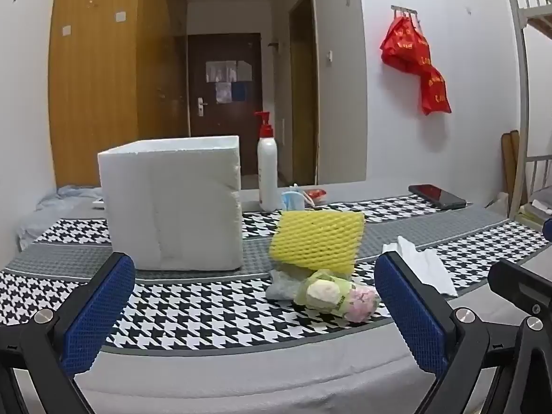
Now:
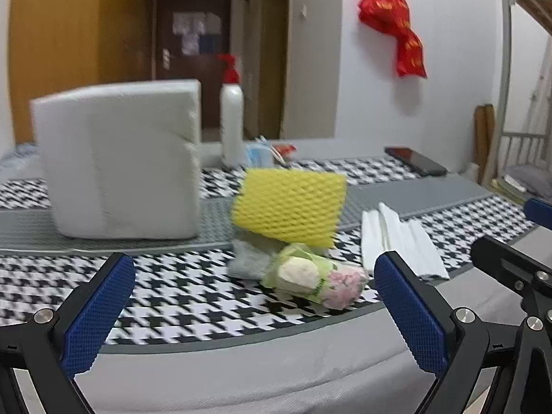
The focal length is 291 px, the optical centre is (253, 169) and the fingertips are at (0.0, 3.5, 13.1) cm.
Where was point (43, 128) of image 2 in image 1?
[105, 177]
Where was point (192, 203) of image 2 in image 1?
[236, 241]
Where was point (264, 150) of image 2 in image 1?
[296, 195]
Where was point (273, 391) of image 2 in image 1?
[299, 382]
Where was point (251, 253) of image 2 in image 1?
[285, 280]
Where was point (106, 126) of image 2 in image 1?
[163, 177]
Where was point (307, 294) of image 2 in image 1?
[330, 308]
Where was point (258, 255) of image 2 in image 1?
[292, 281]
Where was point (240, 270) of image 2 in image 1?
[277, 293]
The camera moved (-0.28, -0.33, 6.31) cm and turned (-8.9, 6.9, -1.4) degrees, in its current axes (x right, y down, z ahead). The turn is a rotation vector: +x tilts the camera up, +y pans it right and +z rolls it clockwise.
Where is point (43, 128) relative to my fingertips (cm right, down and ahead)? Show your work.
Match in image 1: (105, 177)
Lens distortion: too large to triangulate
Depth: about 23.9 cm
Right of the camera: about -21.7 cm
Down from the camera: about -4.2 cm
From the fingertips = (right, down, depth) - fingertips = (-21.7, -4.2, 23.9) - (0.0, 3.5, 13.1) = (-21.7, -7.7, 10.8) cm
Between the fingers? no
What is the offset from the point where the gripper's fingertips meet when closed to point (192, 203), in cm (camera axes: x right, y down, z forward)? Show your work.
Match in image 1: (236, 241)
Lens distortion: too large to triangulate
Depth: about 29.8 cm
Right of the camera: about -6.4 cm
Down from the camera: about 3.6 cm
From the fingertips = (right, down, depth) - fingertips = (-6.4, 3.6, 29.8) - (0.0, 3.5, 13.1) = (-6.4, 0.1, 16.7) cm
Between the fingers? no
